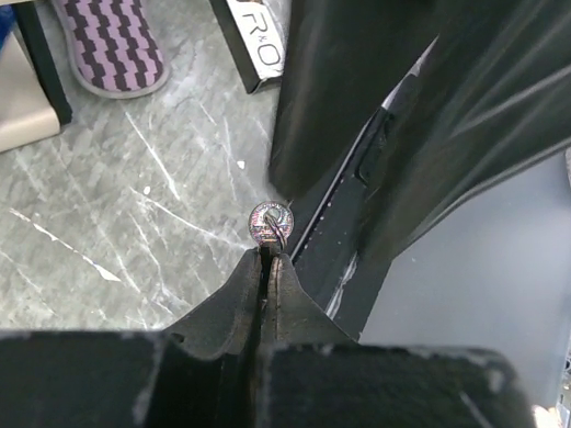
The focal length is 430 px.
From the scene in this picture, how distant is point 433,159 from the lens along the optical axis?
3.23 inches

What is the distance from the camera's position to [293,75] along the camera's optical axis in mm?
101

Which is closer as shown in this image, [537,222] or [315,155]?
[315,155]

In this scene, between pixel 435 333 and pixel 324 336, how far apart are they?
537 mm

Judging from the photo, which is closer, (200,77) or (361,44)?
(361,44)

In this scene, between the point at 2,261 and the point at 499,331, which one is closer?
the point at 2,261

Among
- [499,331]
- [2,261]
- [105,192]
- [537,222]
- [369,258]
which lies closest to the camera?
[369,258]

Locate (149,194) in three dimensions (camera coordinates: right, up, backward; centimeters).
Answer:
(-13.3, 1.9, -42.1)

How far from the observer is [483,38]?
2.78 inches

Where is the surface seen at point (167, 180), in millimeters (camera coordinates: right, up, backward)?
(-119, 34, -432)

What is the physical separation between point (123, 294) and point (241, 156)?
0.189 m

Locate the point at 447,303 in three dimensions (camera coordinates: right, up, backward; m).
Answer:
(0.222, -0.122, -0.584)

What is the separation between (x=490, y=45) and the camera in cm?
7.0

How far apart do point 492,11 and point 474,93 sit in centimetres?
1.4

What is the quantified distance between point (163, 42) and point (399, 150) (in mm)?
435

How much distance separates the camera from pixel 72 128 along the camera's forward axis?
39.7 centimetres

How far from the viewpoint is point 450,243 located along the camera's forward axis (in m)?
0.608

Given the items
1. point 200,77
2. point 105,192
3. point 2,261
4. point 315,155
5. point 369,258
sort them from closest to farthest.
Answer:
1. point 369,258
2. point 315,155
3. point 2,261
4. point 105,192
5. point 200,77

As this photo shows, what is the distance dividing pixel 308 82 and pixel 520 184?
725 millimetres

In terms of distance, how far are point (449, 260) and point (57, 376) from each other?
24.49 inches

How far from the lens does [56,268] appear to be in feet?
1.218

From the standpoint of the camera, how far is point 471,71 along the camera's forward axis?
2.86 inches

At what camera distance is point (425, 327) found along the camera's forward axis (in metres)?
0.557
